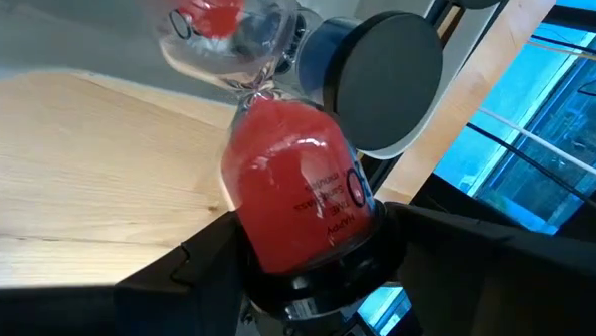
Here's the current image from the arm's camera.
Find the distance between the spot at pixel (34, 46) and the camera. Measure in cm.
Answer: 13.2 centimeters
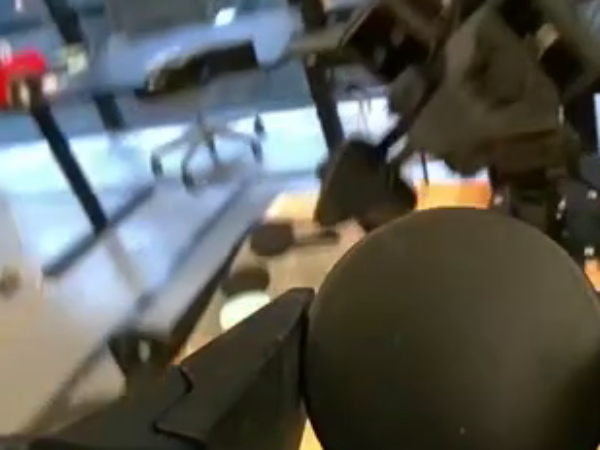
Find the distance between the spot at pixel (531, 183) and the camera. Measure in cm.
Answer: 58.5 centimeters
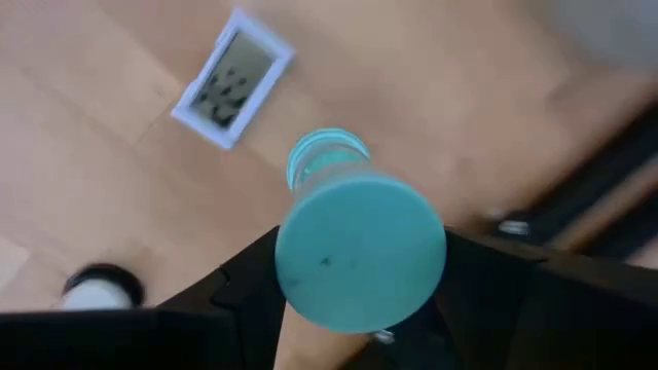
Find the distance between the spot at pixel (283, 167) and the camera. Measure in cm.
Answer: 20.0 centimeters
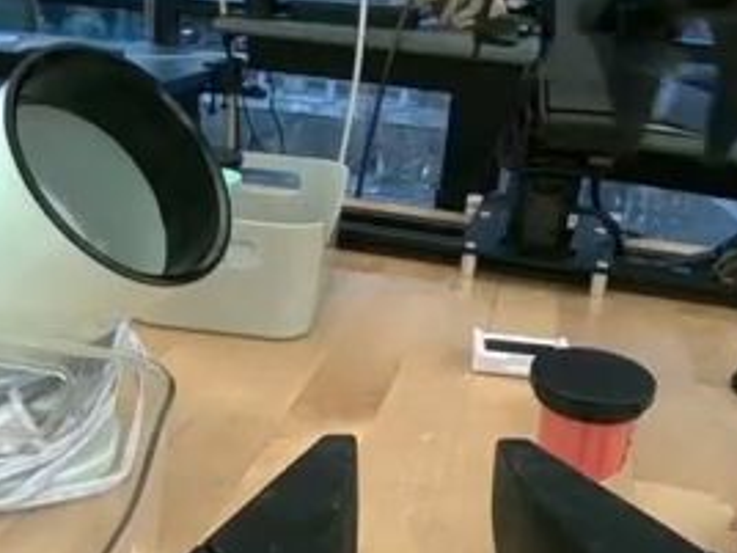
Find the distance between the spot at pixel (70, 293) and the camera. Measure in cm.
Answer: 34.2 centimeters
